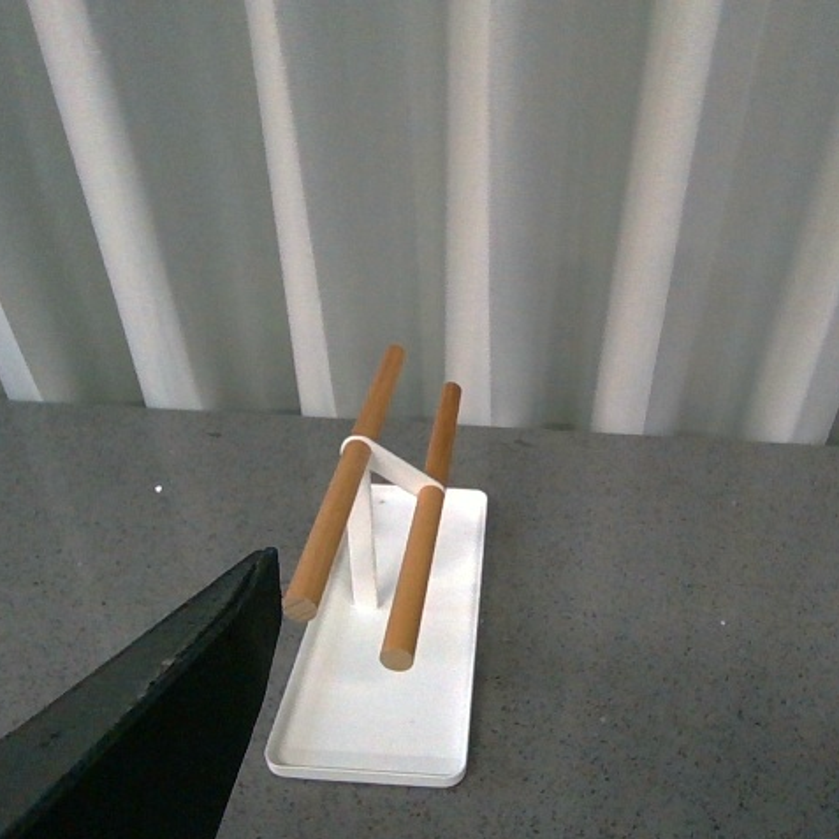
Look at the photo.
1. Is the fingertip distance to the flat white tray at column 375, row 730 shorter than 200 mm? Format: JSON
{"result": false}
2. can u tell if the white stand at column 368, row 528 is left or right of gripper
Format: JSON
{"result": "left"}
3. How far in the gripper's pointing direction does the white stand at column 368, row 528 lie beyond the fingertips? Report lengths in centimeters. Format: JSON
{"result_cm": 26.7}
